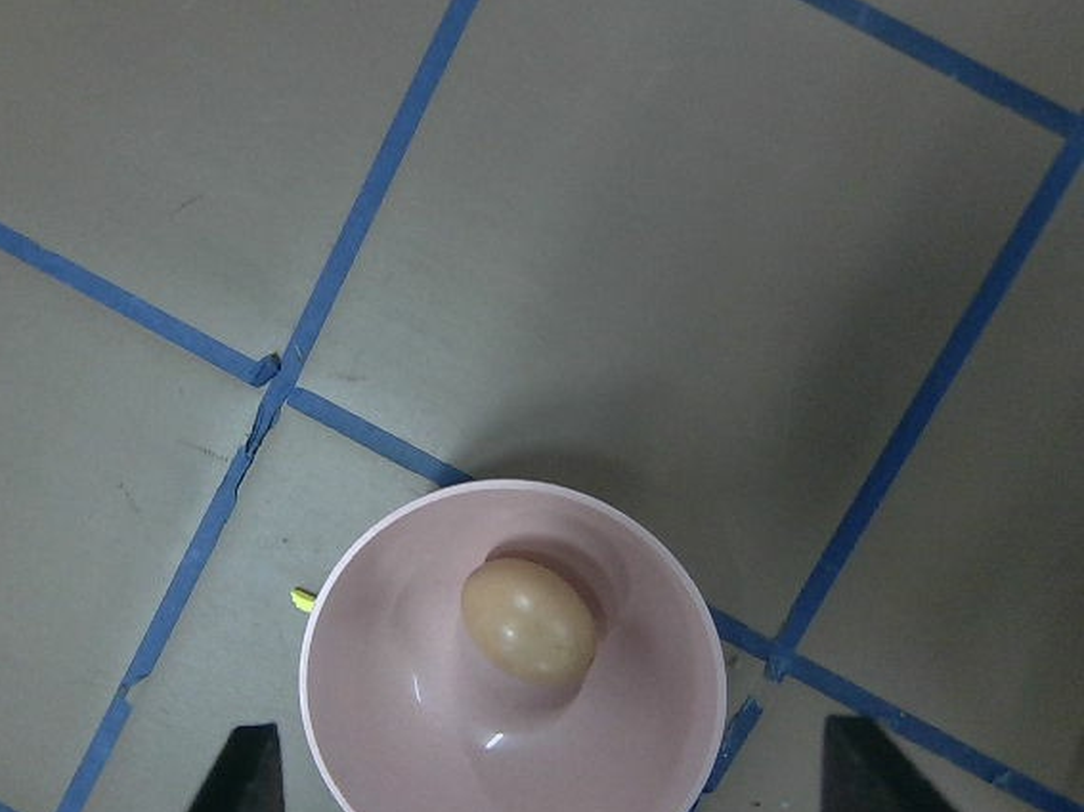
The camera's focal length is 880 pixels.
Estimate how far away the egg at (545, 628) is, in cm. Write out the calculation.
Physical size ~ 5.6 cm
Edge pixels: (464, 588), (594, 653)
Size in the image = sqrt((594 - 464)**2 + (653 - 588)**2) = 145 px
Distance = focal length * physical size / size in the image = 880 * 5.6 / 145 = 34.0 cm
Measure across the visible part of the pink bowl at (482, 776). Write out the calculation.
Physical size ~ 14.9 cm
Edge pixels: (301, 681), (725, 681)
Size in the image = 725 - 301 = 424 px
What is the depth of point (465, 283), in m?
0.360
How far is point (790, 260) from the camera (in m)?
0.349
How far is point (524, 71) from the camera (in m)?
0.351
